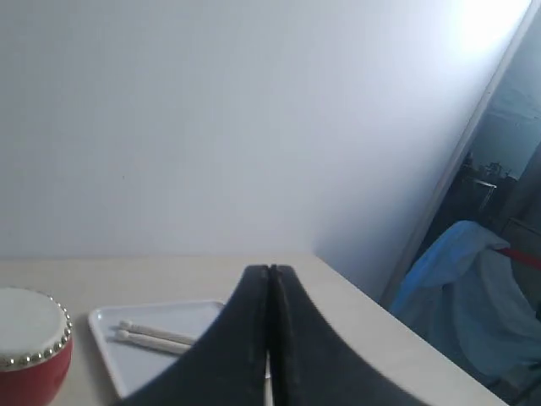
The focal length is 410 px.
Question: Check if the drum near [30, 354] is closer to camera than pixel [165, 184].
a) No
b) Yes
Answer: b) Yes

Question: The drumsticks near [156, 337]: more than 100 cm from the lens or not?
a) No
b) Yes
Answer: a) No

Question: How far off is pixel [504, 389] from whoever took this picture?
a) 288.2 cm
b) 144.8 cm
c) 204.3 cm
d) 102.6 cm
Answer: b) 144.8 cm

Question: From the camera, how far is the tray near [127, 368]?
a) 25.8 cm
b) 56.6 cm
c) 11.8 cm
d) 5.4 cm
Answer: b) 56.6 cm

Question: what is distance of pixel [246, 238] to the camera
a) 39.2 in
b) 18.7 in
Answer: a) 39.2 in

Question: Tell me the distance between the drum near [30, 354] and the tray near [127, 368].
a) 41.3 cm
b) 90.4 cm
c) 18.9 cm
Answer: c) 18.9 cm

